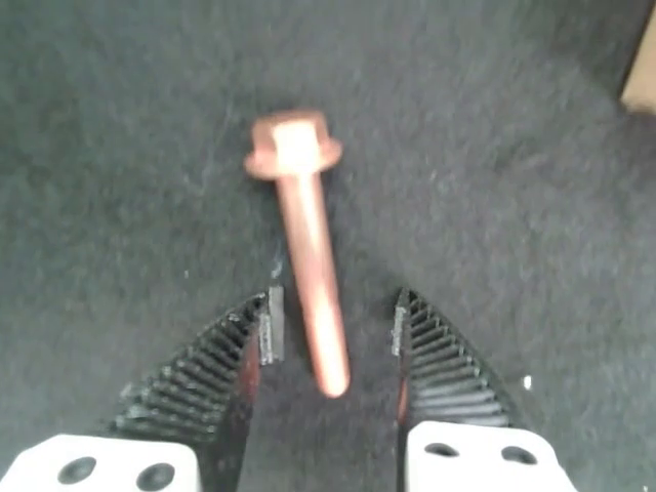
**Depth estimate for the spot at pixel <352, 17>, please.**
Approximately 109 mm.

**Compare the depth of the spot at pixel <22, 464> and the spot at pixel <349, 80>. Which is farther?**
It would be the spot at pixel <349, 80>.

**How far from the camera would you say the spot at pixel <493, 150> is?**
Roughly 119 mm.

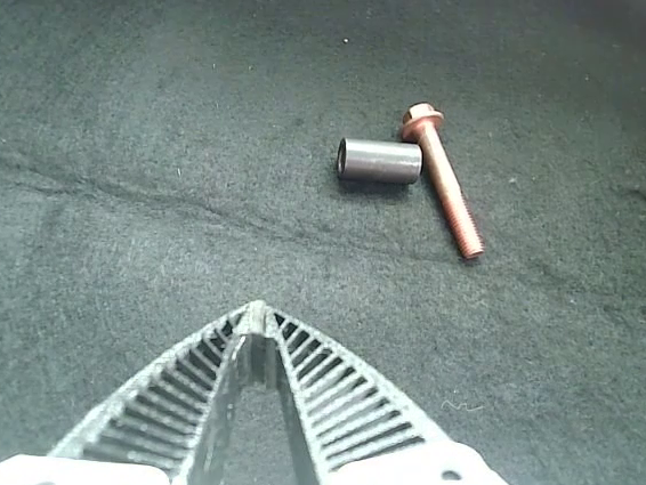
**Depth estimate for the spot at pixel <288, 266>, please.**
Approximately 191 mm.

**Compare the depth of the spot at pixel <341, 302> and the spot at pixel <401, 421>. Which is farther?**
It would be the spot at pixel <341, 302>.

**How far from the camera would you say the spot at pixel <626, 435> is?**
Roughly 194 mm.

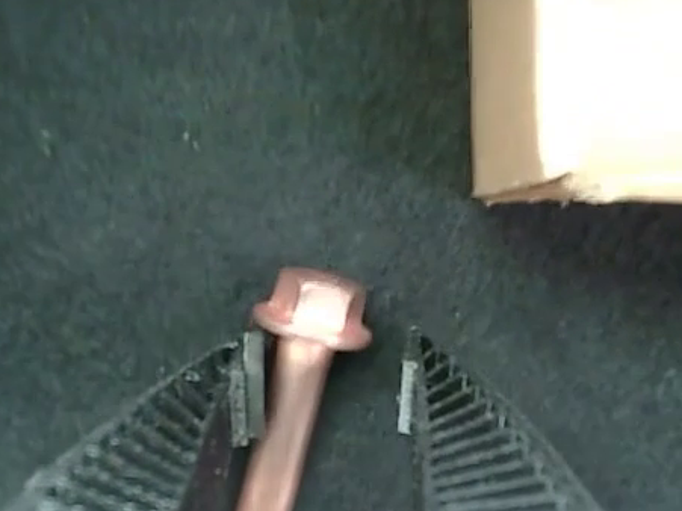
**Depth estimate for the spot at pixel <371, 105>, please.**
Approximately 131 mm.

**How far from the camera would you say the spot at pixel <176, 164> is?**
Roughly 130 mm.

